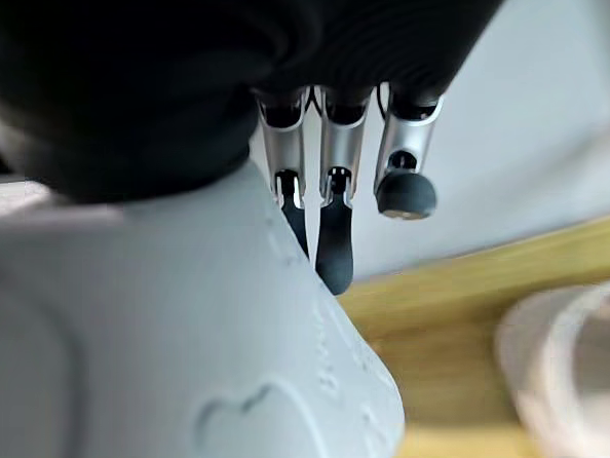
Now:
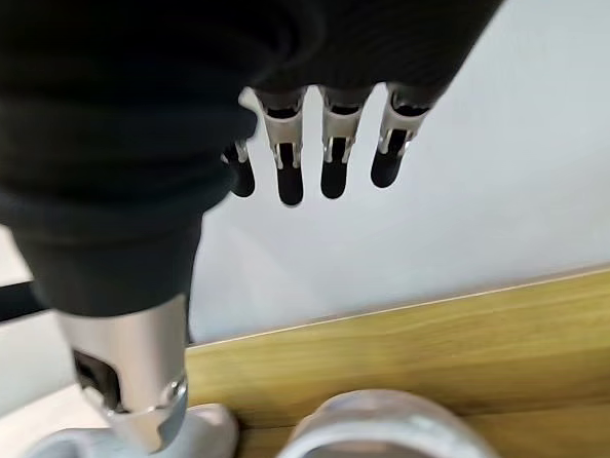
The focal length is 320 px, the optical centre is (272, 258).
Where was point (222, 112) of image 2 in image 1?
on the gripper
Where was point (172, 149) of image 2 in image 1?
on the gripper
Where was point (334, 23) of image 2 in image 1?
on the gripper
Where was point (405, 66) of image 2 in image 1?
on the gripper
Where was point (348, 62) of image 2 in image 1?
on the gripper
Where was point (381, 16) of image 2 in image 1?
on the gripper
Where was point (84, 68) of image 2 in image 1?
on the gripper
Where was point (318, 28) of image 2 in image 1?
on the gripper
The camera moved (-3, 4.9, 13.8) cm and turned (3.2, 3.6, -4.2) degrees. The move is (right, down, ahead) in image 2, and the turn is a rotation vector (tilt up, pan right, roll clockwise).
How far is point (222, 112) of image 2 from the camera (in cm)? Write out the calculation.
Same point in image 1: it moves with the camera, so can't triangulate
Depth by eye ≈ 5.4 cm
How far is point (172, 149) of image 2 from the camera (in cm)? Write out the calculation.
Same point in image 1: it moves with the camera, so can't triangulate
Depth by eye ≈ 4.9 cm
